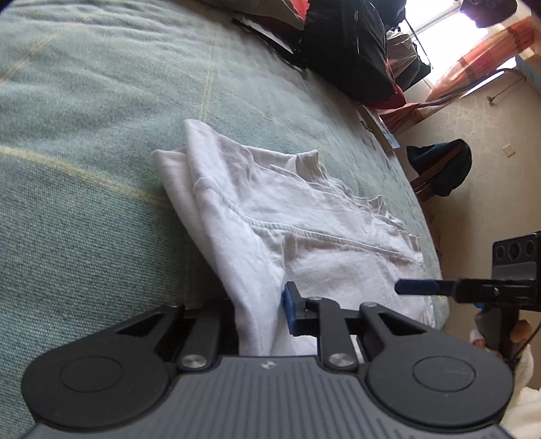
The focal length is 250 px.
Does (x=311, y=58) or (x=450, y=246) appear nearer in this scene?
(x=311, y=58)

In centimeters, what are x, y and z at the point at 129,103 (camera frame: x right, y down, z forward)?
(-9.2, -8.3, 13.4)

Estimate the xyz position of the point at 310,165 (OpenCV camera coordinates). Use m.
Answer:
(0.044, -0.064, 0.250)

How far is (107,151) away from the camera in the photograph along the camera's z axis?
4.38 inches

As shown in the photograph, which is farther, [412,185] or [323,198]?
[412,185]

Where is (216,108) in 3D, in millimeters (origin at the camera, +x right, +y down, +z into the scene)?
(-44, -103, 197)

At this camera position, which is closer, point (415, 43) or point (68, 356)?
point (68, 356)

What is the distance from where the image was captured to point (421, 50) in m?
1.50

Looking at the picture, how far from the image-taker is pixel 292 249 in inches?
6.84

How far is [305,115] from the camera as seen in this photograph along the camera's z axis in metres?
0.33

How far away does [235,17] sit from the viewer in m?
0.38

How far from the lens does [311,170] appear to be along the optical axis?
0.25 meters

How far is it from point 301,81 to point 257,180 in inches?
14.02

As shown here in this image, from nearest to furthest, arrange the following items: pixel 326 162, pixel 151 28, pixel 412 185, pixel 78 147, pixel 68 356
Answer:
pixel 68 356, pixel 78 147, pixel 151 28, pixel 326 162, pixel 412 185

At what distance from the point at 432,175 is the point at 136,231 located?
5.124 ft

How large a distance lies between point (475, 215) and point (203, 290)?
1.91 metres

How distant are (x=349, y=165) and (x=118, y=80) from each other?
0.32 metres

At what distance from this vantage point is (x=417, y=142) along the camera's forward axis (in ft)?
5.70

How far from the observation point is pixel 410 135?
5.865 feet

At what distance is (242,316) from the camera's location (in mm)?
100

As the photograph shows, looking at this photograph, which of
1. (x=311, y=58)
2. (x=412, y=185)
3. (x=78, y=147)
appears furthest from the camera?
(x=412, y=185)

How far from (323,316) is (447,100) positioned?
7.643 feet

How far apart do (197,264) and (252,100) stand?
20.2 centimetres
